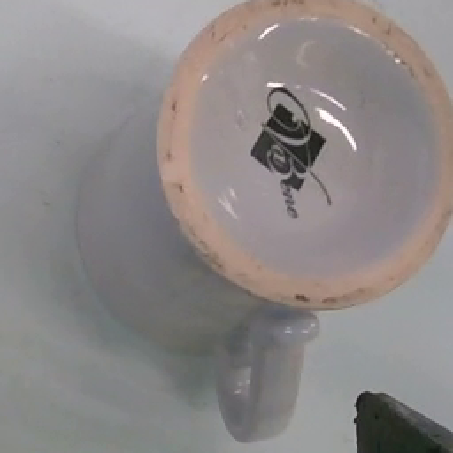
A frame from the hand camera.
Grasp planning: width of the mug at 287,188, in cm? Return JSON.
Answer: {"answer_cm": 5.8}
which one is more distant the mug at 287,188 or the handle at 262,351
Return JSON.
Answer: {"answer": "handle"}
